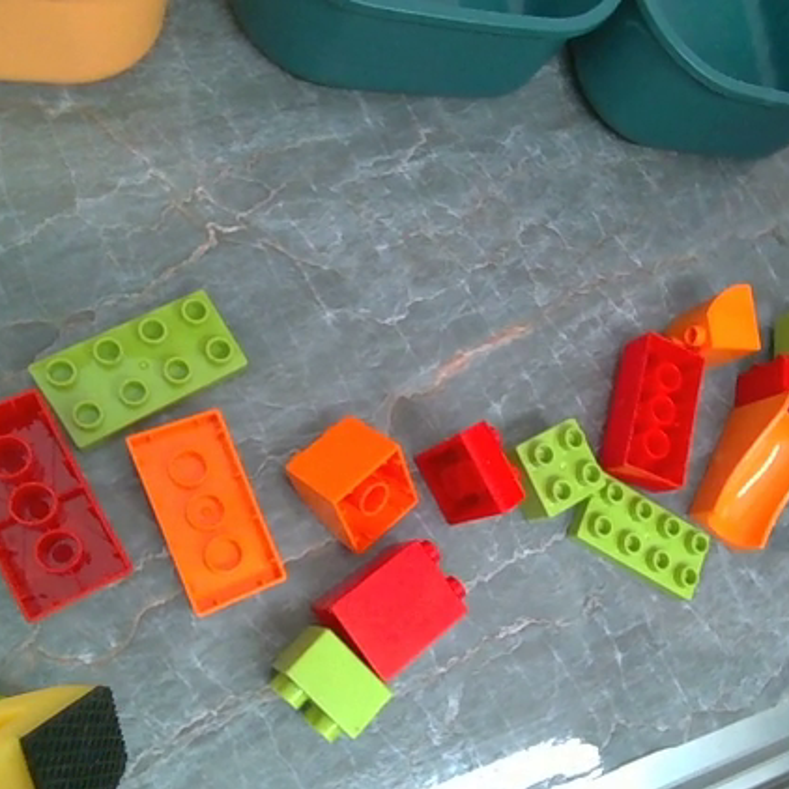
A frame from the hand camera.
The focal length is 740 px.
**Question:** In the camera image, if the gripper moves a little to the right, is it moving away from or toward the small green brick at <329, 681>?
Options: toward | away from
**Answer:** away from

**Question:** Scanning the camera image from right to left, does the small green brick at <329, 681> show up earlier than the gripper?
Options: yes | no
**Answer:** no

